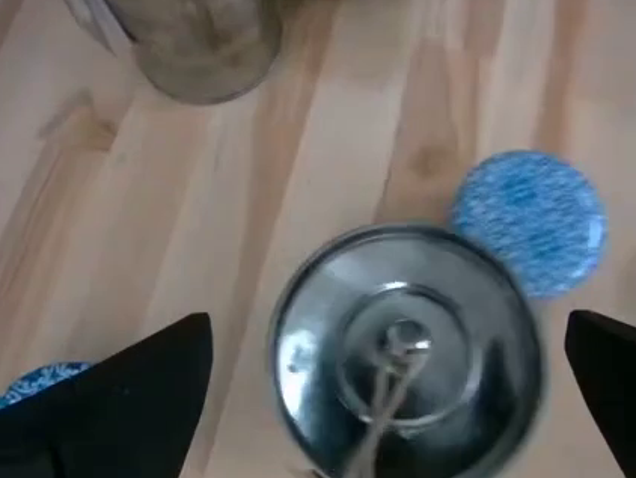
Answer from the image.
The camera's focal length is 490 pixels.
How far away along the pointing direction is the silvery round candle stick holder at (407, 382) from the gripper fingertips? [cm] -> 1.5 cm
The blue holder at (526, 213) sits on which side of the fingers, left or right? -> right
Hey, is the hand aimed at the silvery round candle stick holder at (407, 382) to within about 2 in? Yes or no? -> yes
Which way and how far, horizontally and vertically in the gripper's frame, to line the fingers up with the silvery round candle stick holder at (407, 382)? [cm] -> right: 0.3 cm / down: 2.2 cm
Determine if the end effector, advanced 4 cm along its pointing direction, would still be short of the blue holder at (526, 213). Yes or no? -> yes
